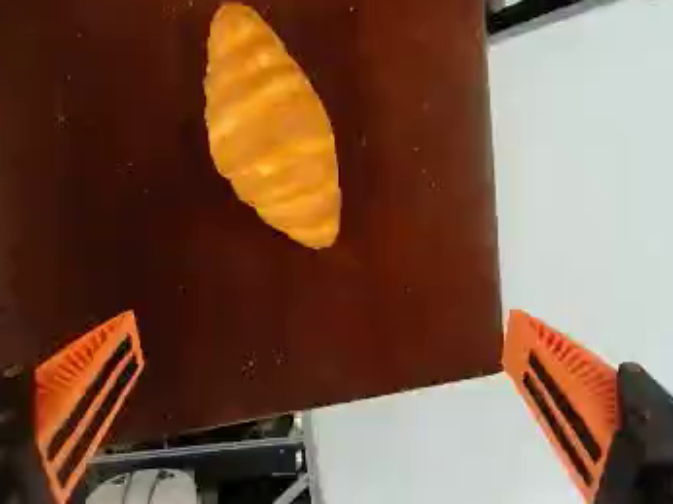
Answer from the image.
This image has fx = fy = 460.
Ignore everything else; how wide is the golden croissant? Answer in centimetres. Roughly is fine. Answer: It's about 6 centimeters across.
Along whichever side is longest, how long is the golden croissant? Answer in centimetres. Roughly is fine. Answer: Looks like 12 centimeters.
